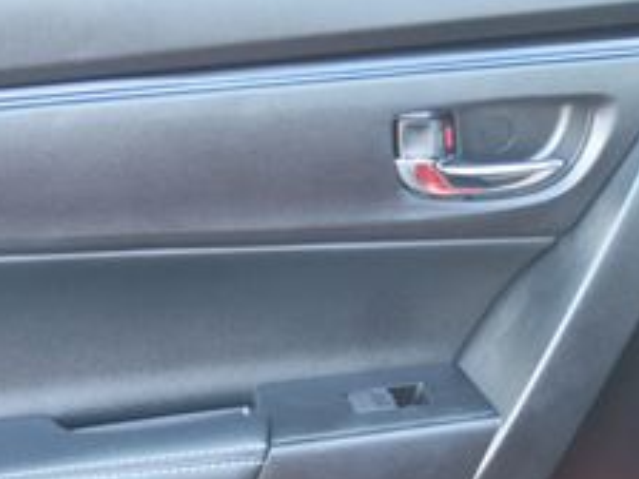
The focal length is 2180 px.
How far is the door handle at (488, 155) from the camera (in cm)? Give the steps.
Endpoints: (393, 160), (578, 141)
True size ≈ 10.0 cm
Size in the image = sqrt((578 - 393)^2 + (160 - 141)^2) = 186 px
Depth = focal length * true size / size in the image = 2180 * 10.0 / 186 = 117.2 cm
